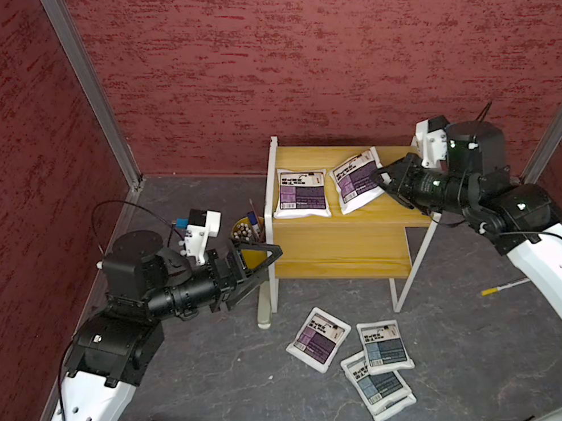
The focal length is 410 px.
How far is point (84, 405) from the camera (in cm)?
43.3
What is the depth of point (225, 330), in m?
0.92
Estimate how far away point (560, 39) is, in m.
0.95
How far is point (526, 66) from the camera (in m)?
0.99
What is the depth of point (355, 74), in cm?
100.8
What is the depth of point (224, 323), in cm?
94.1
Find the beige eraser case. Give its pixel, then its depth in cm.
(264, 299), 93.2 cm
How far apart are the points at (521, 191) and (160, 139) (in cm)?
97.9
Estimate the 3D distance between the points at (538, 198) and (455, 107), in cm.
66.0
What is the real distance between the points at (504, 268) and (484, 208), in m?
0.62
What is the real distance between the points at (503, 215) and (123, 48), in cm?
90.0
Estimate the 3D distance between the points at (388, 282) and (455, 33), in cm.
59.4
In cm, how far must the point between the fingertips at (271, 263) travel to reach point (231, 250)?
10.1
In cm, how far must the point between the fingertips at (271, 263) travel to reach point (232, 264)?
10.3
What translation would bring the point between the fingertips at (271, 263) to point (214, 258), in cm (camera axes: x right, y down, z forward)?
-6.9, -1.6, -7.6
